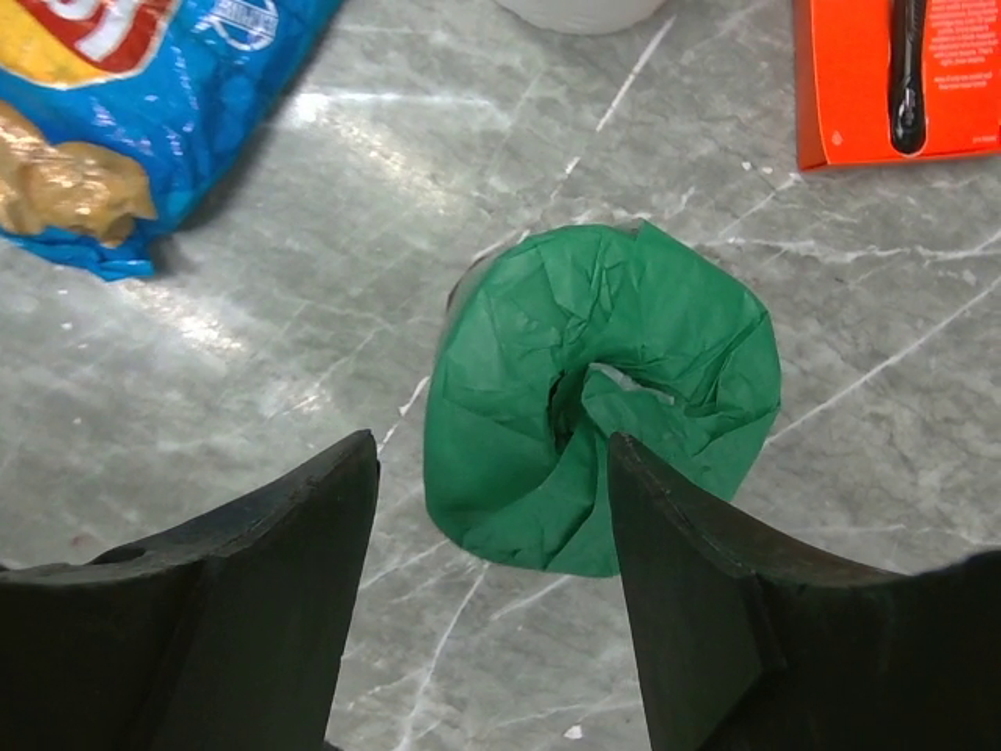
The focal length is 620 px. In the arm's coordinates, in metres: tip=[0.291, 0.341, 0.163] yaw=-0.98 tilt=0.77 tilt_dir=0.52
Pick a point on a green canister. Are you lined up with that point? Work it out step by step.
Green canister: at (602, 399)
Spot straight below the gripper: (488, 420)
Gap right in the image ≈ 0.035 m
Gap up in the image ≈ 0.005 m
Image right, in the arm's axes = (cos(yaw), sin(yaw)) = (cos(-0.98), sin(-0.98)) = (0.557, -0.830)
Image up, in the arm's axes = (-sin(yaw), cos(yaw)) = (0.830, 0.557)
Move = gap right × image right + gap up × image up = 0.035 × (0.557, -0.830) + 0.005 × (0.830, 0.557) = (0.024, -0.026) m
Target = tip + move = (0.291, 0.341) + (0.024, -0.026) = (0.315, 0.315) m
Distance to move = √(0.024² + (-0.026)²) = 0.035 m
Lined up (within 0.02 m)? 0.035 ≥ 0.02, so no
